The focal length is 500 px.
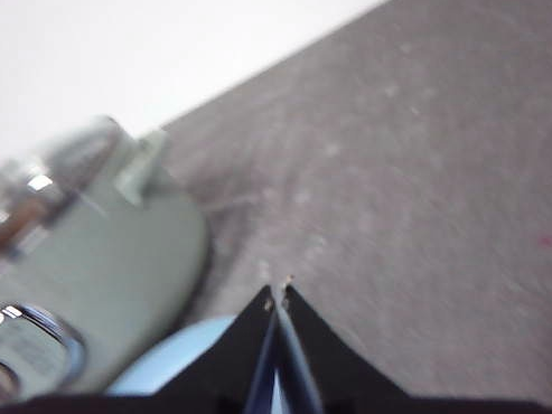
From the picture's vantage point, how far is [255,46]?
2.617 ft

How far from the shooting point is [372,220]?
1.219 feet

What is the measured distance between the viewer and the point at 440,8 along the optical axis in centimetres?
58.7

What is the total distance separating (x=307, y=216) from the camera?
42.8 centimetres

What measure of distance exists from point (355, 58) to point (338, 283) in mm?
374

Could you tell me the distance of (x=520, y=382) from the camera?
22.8 cm

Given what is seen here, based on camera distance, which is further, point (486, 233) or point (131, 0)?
point (131, 0)

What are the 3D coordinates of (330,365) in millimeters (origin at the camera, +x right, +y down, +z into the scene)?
(10, 28, 89)

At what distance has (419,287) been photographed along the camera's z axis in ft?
0.987

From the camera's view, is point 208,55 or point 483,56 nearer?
point 483,56

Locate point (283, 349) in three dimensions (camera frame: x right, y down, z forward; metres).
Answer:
(0.002, 0.031, 0.109)

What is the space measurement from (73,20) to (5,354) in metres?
0.642

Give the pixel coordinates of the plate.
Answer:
(184, 364)

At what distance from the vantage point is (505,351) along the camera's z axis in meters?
0.242

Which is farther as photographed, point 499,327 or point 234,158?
point 234,158

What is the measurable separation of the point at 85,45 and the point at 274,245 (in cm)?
60.8

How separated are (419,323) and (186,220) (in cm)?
22.0

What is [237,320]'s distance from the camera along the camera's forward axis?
10.8 cm
